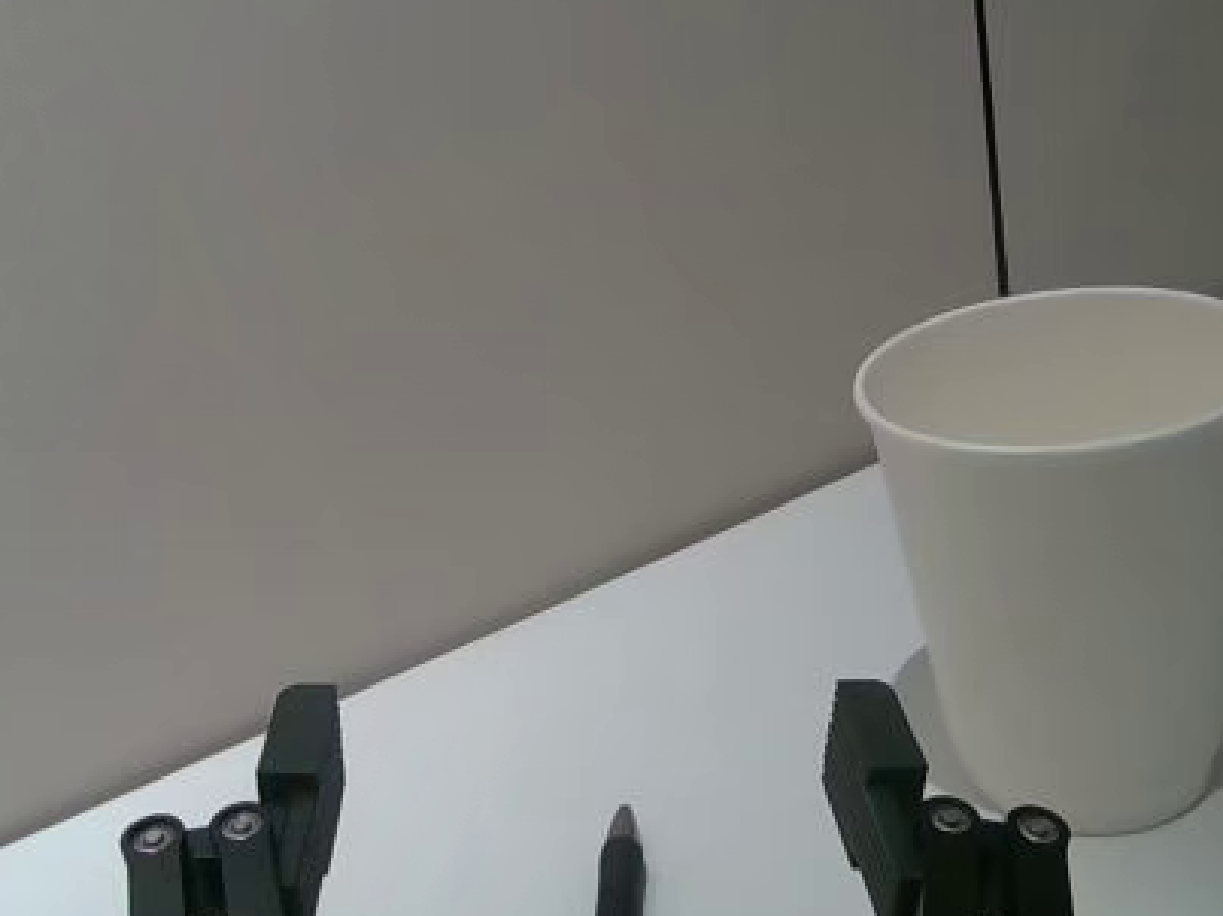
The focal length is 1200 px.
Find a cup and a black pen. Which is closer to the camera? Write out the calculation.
Cup: pixel (1042, 635), depth: about 26.3 cm
Black pen: pixel (623, 865), depth: about 30.4 cm
Depths: 26.3 < 30.4
Closer: cup
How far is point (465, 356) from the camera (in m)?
0.41
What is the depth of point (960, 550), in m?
0.26
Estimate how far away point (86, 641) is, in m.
0.39
